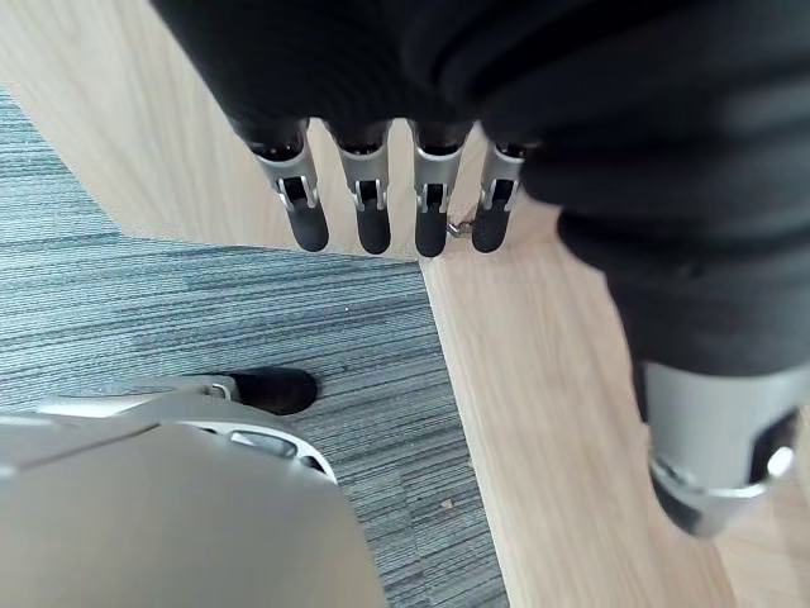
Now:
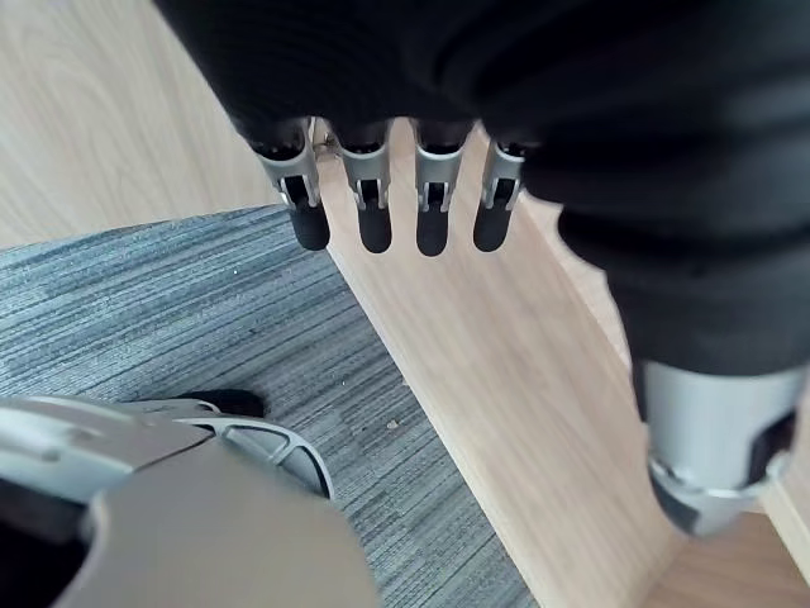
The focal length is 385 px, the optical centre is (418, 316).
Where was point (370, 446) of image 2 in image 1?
[420, 519]
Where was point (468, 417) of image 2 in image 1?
[530, 524]
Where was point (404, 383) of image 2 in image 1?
[469, 461]
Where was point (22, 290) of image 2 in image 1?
[168, 277]
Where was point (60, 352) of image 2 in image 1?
[181, 341]
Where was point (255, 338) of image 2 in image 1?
[345, 375]
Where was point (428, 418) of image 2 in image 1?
[484, 509]
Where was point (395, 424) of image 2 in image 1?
[450, 505]
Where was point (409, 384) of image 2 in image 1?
[474, 466]
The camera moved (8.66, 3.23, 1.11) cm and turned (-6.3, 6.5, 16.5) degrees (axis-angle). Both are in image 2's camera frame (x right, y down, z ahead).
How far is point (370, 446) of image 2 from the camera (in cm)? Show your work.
Match in image 1: (420, 519)
Lens distortion: small
With the camera's turn undone = (420, 519) rotated by (6.3, -6.5, -16.5) degrees = (427, 466)
Parallax in x = 427 - 370 = 57 px
Pixels from centre = 427 - 418 = 9 px
Depth = (focal length · move right - pixels from centre · move ahead) / parallax = (385 · 8.66 - 9 · 1.11) / 57 = (3334.1 - 9.99) / 57 = 3324.11 / 57 = 58.3 cm
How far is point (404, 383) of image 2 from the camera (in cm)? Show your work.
Match in image 1: (469, 461)
Lens distortion: small
With the camera's turn undone = (469, 461) rotated by (6.3, -6.5, -16.5) degrees = (456, 400)
Parallax in x = 456 - 404 = 52 px
Pixels from centre = 456 - 418 = 38 px
Depth = (focal length · move right - pixels from centre · move ahead) / parallax = (385 · 8.66 - 38 · 1.11) / 52 = (3334.1 - 42.18) / 52 = 3291.92 / 52 = 63.3 cm
